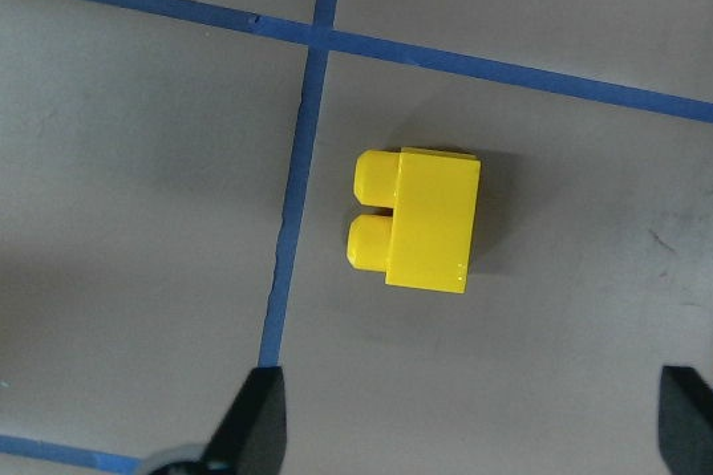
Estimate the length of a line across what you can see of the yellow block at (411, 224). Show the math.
True span ≈ 6.3 cm
Endpoints: (404, 285), (420, 149)
Apparent span = √((420 − 404)² + (285 − 149)²) = 137 px
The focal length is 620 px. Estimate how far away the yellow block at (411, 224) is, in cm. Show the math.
Distance from the camera = focal length × true span ÷ apparent span = 620 × 6.3 ÷ 137 = 28.5 cm
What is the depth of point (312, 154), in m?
0.307
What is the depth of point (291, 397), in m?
0.320
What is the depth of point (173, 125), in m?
0.303
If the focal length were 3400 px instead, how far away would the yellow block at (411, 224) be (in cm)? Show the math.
Distance from the camera = focal length × true span ÷ apparent span = 3400 × 6.3 ÷ 137 = 156.4 cm
